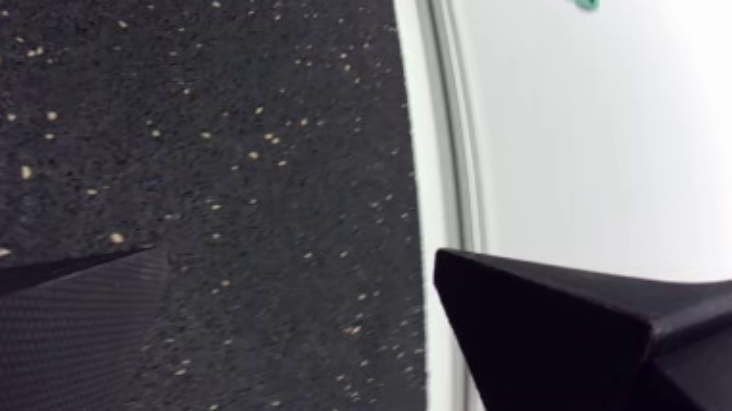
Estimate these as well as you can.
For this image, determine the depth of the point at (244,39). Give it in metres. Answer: 0.279 m.
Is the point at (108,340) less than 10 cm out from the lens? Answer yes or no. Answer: Yes.
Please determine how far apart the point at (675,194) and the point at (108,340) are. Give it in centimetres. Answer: 50.6 cm.
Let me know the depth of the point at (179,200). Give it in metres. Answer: 0.234 m.
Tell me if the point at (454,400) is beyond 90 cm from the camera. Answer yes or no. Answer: No.
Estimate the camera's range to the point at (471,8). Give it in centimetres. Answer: 53.6 cm.
